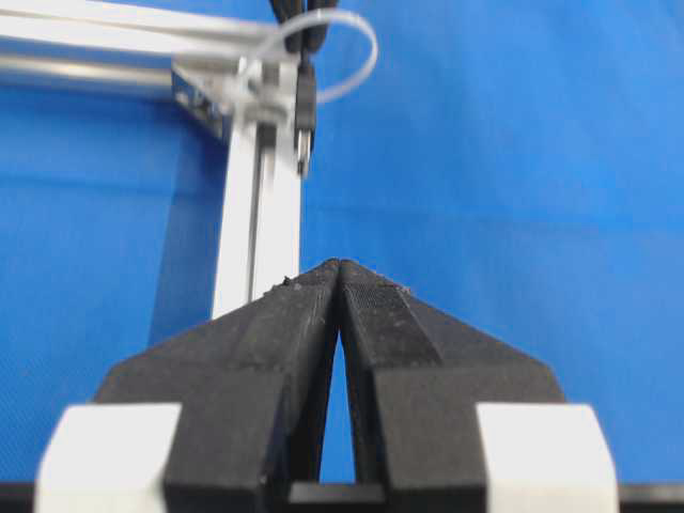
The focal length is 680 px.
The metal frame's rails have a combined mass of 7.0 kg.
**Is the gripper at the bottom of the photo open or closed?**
The gripper is closed, with its fingertips together.

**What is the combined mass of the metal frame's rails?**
7.0 kg

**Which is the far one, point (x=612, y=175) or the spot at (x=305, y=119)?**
My answer is point (x=612, y=175).

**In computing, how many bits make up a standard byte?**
Eight bits

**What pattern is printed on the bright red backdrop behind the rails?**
The backdrop is actually blue, not red, and it has no printed pattern.

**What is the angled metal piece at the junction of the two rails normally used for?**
It is normally used to join two rails firmly at an angle.

